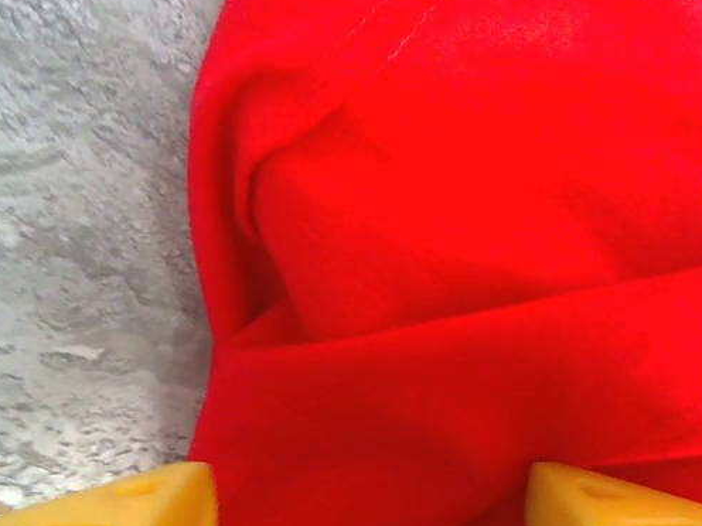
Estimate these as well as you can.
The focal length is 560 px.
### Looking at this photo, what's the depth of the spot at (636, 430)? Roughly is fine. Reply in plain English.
In camera coordinates, the spot at (636, 430) has a depth of 9 cm.

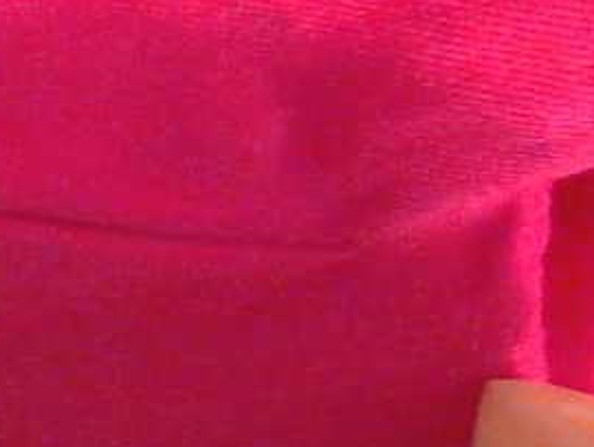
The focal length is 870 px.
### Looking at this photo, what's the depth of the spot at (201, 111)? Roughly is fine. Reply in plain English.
In camera coordinates, the spot at (201, 111) has a depth of 8 cm.

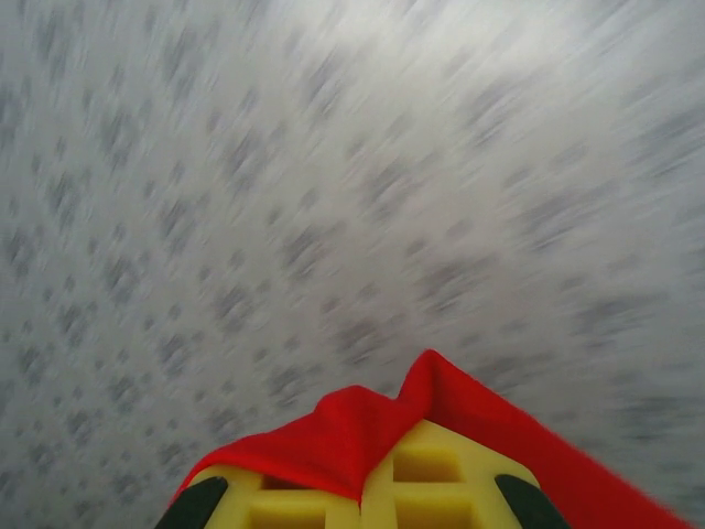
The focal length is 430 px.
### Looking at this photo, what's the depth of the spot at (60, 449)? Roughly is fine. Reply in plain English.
In camera coordinates, the spot at (60, 449) has a depth of 49 cm.

